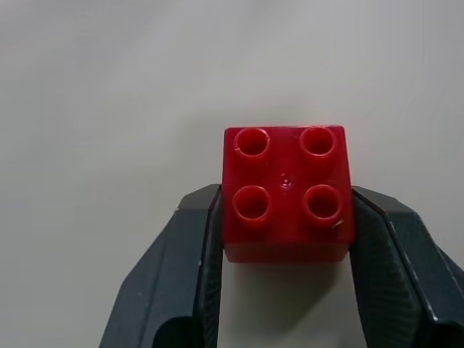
The red block at (286, 193) has a width of 3.0 cm.
The range from the camera to the red block at (286, 193) is 9.2 cm.
